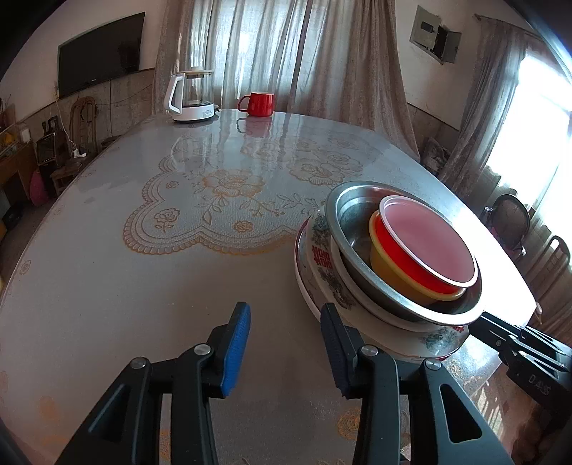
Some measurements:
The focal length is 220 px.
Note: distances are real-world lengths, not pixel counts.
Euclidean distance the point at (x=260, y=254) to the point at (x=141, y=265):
12.3cm
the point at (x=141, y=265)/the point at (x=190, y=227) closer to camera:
the point at (x=141, y=265)
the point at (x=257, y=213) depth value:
26.7cm
